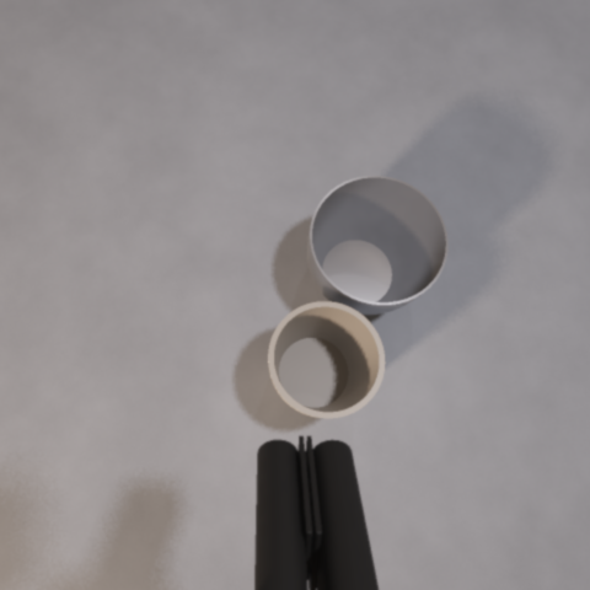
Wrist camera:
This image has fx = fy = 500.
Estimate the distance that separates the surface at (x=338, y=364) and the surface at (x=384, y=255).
Around 3.1 inches.
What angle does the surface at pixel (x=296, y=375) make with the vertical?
Around 90°.
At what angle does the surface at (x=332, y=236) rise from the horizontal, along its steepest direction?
Around 64°.
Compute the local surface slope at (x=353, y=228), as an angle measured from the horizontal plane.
Around 64°.
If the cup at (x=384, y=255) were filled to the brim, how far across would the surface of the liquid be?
Around 2.8 inches.
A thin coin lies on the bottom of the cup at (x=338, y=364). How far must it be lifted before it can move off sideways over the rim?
Around 2.2 inches.
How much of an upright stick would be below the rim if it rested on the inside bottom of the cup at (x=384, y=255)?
Around 2.3 inches.
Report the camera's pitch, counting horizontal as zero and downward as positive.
Around 73°.
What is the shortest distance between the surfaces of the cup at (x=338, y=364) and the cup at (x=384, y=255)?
Around 0.2 inches.
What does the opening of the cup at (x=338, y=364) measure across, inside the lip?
Around 2.1 inches.
